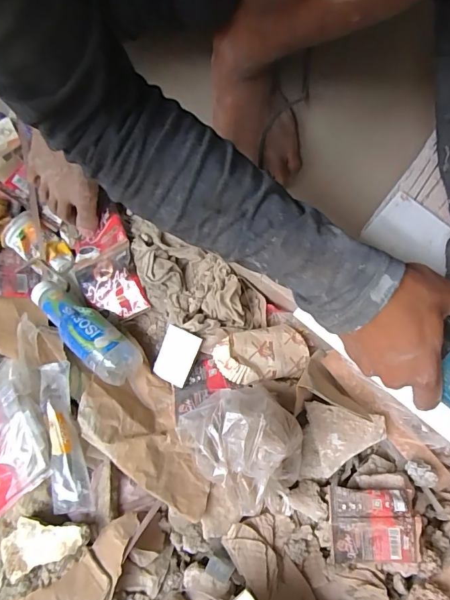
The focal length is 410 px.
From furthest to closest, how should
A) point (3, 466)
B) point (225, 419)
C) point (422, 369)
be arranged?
point (3, 466) → point (225, 419) → point (422, 369)

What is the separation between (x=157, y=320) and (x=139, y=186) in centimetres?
29.4

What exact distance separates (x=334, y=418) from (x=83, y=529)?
1.121 feet

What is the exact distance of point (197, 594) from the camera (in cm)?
43.6

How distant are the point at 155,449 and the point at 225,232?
0.31 meters

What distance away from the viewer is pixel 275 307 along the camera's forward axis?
577 mm

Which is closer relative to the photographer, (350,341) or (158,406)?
(350,341)

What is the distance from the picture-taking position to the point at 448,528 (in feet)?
1.60

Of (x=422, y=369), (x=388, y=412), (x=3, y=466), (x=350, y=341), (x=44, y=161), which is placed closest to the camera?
(x=422, y=369)

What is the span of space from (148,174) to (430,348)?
0.817ft

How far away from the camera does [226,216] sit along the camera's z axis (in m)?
0.32

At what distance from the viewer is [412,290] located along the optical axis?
30.3 centimetres

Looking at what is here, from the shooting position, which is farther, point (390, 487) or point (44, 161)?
point (44, 161)

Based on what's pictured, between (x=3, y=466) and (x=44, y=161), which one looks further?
(x=44, y=161)

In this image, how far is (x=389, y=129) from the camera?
566 mm

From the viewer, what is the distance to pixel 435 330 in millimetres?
309

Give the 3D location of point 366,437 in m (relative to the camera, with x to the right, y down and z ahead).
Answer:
(0.190, 0.186, 0.519)

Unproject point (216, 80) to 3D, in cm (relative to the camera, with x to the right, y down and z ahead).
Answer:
(-0.9, -25.7, 54.3)

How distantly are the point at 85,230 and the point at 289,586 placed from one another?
22.53 inches

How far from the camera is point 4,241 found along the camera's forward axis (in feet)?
2.08

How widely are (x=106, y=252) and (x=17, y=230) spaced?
0.14 meters

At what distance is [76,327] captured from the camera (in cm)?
54.0

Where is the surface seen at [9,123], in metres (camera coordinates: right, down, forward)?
(-0.357, -0.283, 0.745)
